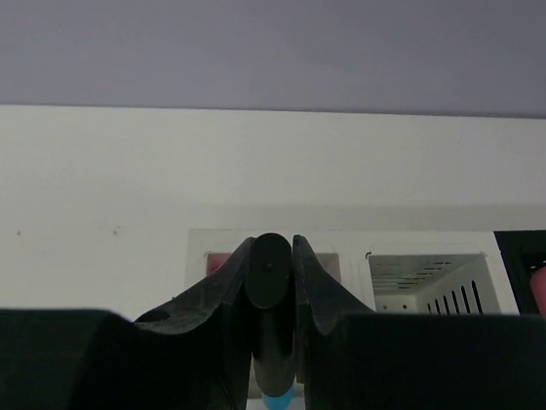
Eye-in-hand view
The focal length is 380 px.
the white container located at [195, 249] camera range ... 21.3 cm
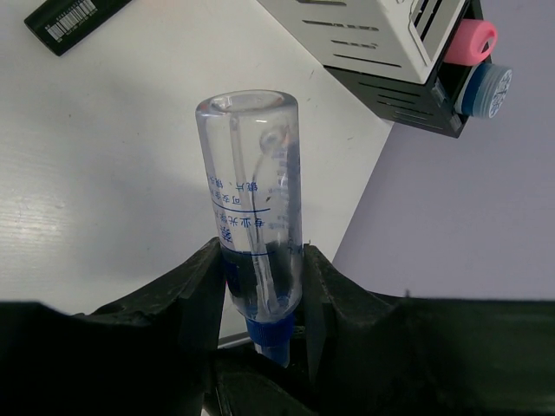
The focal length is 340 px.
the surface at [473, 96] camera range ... 40.6 cm
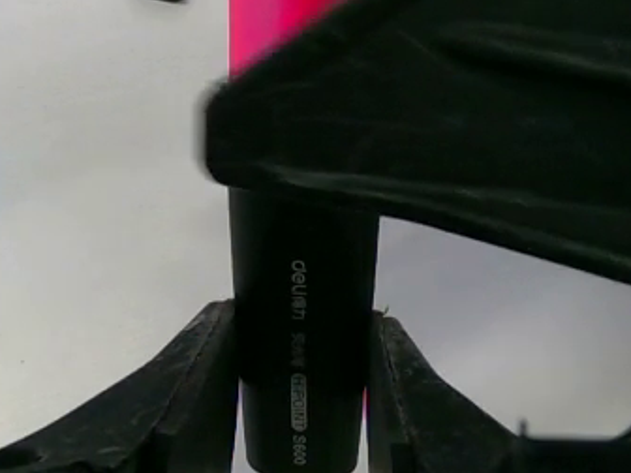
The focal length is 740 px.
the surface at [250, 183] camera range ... 9.9 cm
